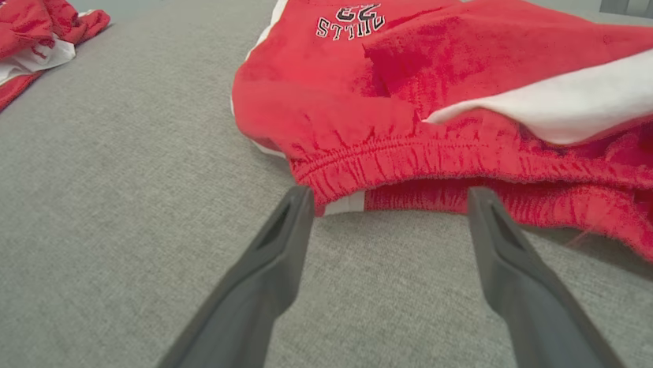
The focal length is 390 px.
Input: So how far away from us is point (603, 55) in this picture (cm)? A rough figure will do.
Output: 14
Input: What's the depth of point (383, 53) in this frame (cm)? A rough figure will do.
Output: 20
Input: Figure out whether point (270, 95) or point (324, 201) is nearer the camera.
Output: point (324, 201)
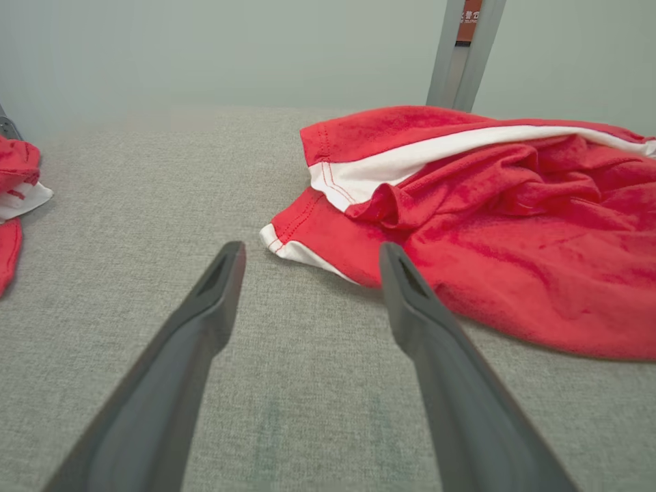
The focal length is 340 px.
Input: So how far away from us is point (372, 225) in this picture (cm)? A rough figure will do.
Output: 21
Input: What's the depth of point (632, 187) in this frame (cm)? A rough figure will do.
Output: 23
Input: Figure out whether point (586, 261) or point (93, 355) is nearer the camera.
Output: point (93, 355)
